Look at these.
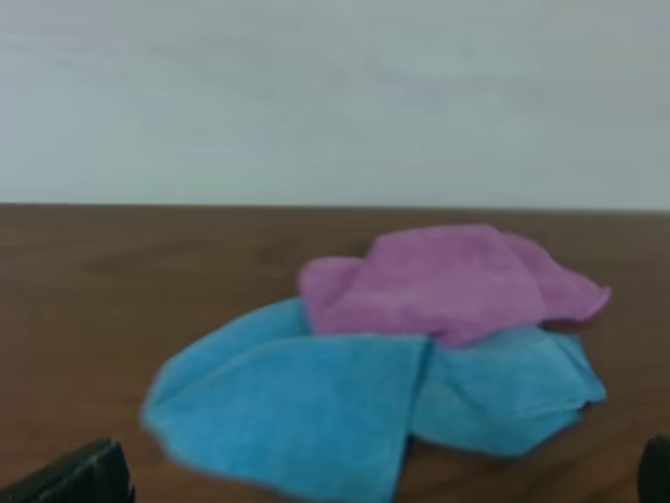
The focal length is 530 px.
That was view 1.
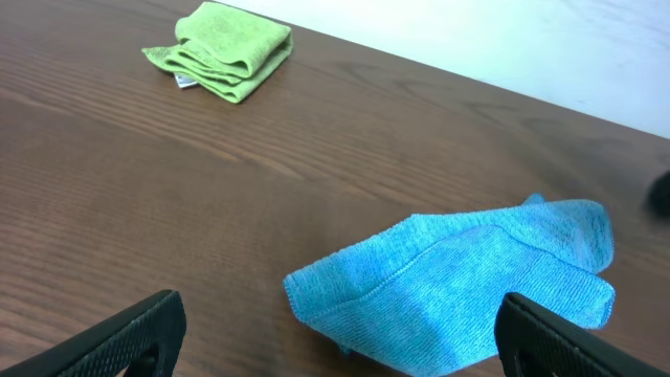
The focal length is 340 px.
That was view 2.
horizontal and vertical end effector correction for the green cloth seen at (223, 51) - 13 cm left, 4 cm up
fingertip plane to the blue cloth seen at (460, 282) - 12 cm
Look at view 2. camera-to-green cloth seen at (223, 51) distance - 38 cm
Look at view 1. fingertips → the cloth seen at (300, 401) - 23 cm
